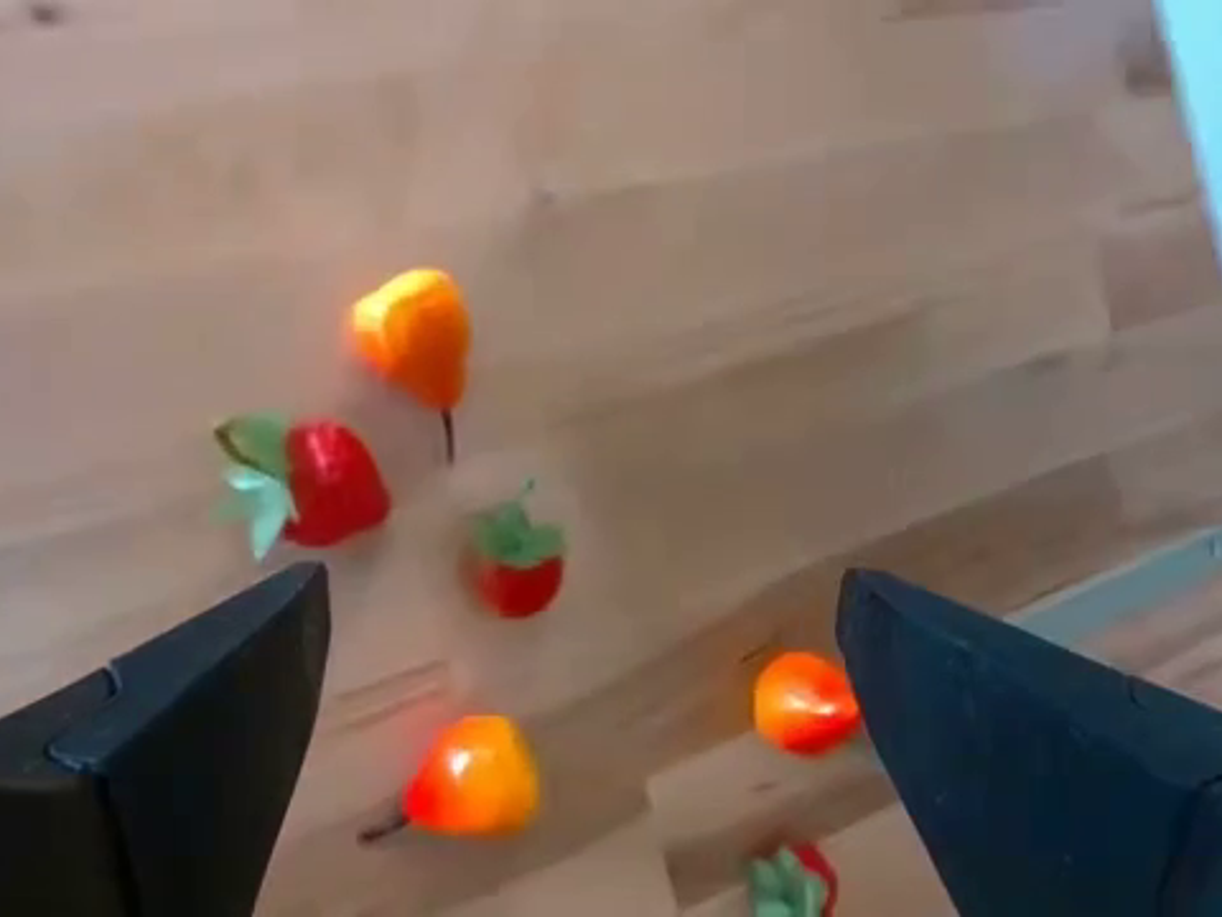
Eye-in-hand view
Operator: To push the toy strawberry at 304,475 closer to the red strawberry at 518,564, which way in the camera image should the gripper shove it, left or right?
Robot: right
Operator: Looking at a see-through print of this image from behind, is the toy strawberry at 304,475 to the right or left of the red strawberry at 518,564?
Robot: right
